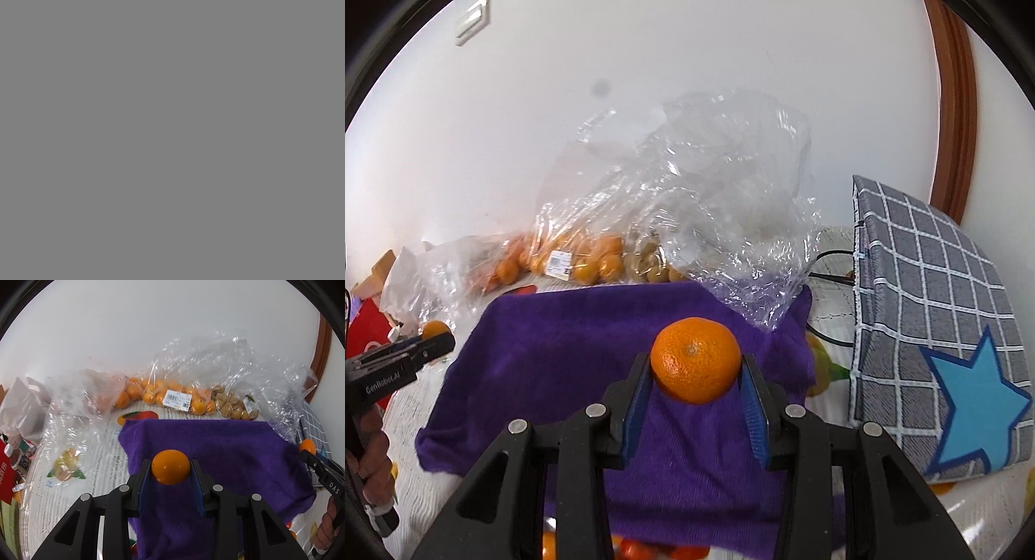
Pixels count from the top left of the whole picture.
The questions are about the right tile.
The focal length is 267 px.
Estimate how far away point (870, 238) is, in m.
0.21
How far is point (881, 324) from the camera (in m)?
0.17
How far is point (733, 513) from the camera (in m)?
0.12
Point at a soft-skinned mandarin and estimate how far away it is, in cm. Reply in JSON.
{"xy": [694, 360], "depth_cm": 10.4}
